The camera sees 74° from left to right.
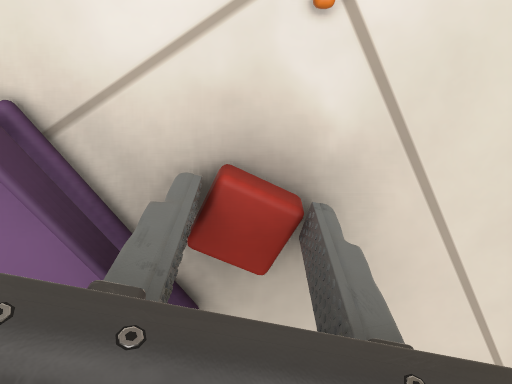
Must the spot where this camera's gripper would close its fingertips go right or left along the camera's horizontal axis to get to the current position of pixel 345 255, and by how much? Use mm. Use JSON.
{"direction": "right", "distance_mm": 32}

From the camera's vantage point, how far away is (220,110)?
0.479ft

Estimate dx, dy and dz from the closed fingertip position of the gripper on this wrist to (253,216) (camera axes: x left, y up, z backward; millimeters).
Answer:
(0, -4, 4)

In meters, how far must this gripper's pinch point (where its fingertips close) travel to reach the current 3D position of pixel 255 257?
0.024

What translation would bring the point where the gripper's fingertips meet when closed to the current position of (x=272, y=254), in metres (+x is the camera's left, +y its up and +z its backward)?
(-0.009, -0.022, -0.005)

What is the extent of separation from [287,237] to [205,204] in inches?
1.56

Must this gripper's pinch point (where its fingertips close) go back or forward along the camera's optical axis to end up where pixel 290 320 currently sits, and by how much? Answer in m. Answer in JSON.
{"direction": "forward", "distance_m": 0.049}

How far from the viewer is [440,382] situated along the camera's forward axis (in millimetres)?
63

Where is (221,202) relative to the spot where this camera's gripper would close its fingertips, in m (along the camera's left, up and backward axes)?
(0.013, 0.003, 0.007)

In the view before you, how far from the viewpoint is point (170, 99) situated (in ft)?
0.472

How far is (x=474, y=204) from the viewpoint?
0.167m

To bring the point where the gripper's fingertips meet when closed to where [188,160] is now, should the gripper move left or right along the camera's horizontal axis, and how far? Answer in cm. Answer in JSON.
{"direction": "left", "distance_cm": 2.9}

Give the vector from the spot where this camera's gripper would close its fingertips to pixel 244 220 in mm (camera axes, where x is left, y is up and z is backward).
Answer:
(4, -5, 3)

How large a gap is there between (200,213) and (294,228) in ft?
0.139

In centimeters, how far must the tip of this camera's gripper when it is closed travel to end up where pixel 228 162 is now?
2.4

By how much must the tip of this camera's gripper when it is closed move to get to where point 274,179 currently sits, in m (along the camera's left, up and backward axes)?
(-0.010, 0.013, -0.008)

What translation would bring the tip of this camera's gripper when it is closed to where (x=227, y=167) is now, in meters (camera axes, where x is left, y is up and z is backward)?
(0.011, 0.018, 0.003)

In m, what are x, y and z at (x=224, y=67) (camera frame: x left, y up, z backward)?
(0.013, 0.050, -0.138)

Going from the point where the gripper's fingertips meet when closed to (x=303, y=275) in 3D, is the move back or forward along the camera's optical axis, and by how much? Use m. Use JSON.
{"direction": "forward", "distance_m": 0.034}

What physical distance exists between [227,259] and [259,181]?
40 millimetres
